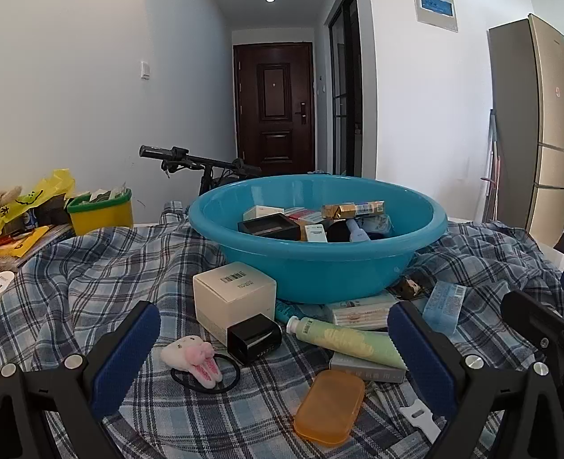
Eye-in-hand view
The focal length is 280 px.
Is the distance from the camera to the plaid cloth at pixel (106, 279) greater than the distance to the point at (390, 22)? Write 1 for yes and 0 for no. 0
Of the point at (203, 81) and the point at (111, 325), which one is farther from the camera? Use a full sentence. Between the point at (203, 81) and the point at (111, 325), the one that lies farther from the camera is the point at (203, 81).
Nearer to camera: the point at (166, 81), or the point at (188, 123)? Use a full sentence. Of the two, the point at (166, 81) and the point at (188, 123), the one nearest the camera is the point at (166, 81).
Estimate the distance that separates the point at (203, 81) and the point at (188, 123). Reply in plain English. Straight-line distance, the point at (203, 81) to the point at (188, 123): 0.61 meters.
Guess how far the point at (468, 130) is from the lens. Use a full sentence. The distance between the camera and the point at (468, 130) comes out to 1.43 meters.
